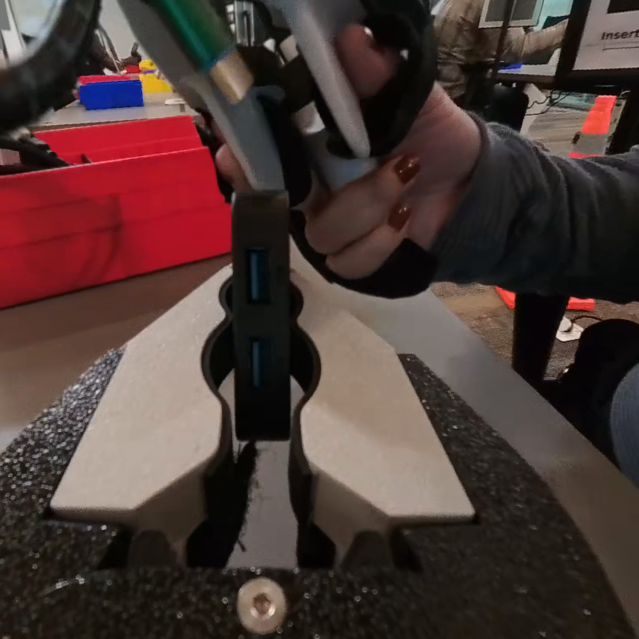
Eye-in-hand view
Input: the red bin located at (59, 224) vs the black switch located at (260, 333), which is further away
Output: the red bin
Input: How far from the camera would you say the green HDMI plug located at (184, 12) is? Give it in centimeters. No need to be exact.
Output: roughly 9 centimeters
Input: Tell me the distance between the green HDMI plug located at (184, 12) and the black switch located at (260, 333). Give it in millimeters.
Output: roughly 73 millimeters
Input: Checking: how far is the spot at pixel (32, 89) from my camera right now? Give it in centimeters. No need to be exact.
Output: roughly 5 centimeters
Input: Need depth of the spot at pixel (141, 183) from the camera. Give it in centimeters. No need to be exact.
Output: roughly 31 centimeters
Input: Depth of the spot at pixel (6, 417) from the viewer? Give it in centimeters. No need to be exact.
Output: roughly 21 centimeters
